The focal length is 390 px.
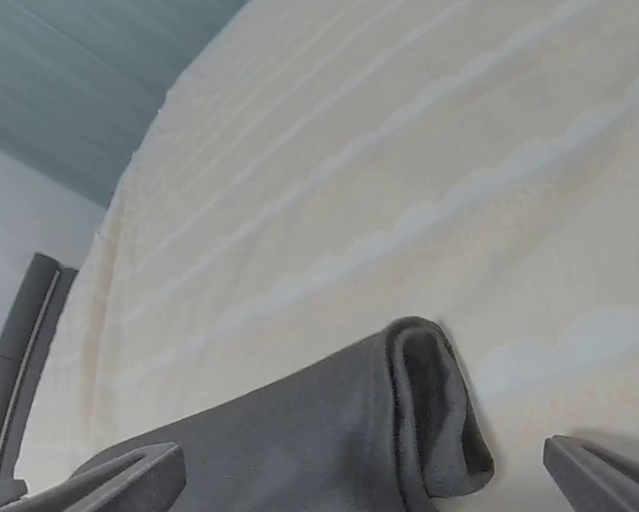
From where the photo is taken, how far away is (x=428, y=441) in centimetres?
11.7

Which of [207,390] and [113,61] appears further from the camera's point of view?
[113,61]

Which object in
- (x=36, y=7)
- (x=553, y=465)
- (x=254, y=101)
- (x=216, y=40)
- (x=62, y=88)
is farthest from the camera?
(x=62, y=88)

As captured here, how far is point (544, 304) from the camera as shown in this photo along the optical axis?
113 millimetres

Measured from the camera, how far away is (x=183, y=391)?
25.6 centimetres

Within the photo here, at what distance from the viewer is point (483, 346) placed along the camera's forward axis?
0.12 m

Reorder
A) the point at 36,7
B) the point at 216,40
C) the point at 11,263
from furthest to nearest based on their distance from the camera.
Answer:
1. the point at 11,263
2. the point at 36,7
3. the point at 216,40

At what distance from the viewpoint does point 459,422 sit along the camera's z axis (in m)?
0.11

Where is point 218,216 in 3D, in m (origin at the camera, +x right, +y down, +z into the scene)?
(-0.090, -0.035, 0.349)

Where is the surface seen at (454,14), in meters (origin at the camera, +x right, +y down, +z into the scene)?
(0.087, -0.160, 0.226)

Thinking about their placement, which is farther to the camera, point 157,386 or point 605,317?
point 157,386

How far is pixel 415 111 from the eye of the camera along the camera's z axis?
20.8 centimetres

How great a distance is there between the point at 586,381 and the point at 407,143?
0.14 meters

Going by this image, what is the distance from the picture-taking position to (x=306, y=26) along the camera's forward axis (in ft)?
1.49

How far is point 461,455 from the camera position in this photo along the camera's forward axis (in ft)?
0.35

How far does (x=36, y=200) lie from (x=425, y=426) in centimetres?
253.2

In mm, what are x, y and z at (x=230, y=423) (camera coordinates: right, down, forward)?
(-46, 85, 192)

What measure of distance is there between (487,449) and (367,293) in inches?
3.35

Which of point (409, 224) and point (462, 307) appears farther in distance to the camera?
point (409, 224)

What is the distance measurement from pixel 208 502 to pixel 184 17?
5.589 feet

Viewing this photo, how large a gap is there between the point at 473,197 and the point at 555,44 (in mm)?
89

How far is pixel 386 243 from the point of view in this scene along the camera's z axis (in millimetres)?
180

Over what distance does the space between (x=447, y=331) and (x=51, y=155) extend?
2.49 metres
